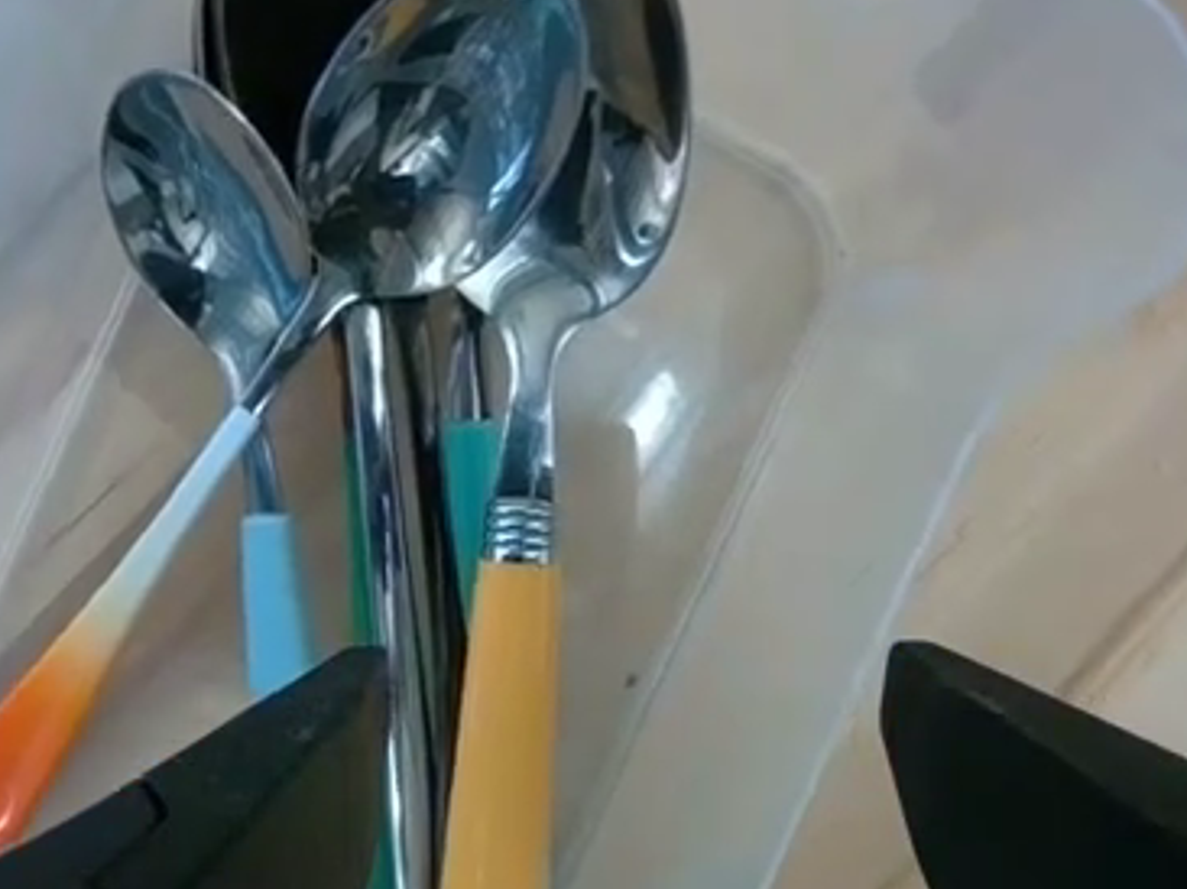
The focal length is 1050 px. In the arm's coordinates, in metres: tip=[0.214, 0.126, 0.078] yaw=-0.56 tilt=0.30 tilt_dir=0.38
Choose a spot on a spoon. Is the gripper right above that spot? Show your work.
Spoon: pixel (582, 254)
Going straight down, the gripper lands at: (558, 603)
Gap right in the picture ≈ 0.004 m
Gap up in the picture ≈ 0.050 m
Picture right, in the arm's axes = (cos(yaw), sin(yaw)) = (cos(-0.56), sin(-0.56)) = (0.847, -0.531)
Picture up, in the arm's axes = (-sin(yaw), cos(yaw)) = (0.531, 0.847)
Move = gap right × picture right + gap up × picture up = 0.004 × (0.847, -0.531) + 0.050 × (0.531, 0.847) = (0.030, 0.040) m
Target = tip + move = (0.214, 0.126) + (0.030, 0.040) = (0.244, 0.166) m
Distance to move = √(0.030² + 0.040²) = 0.050 m
Lined up (within 0.02 m)? 0.050 ≥ 0.02, so no
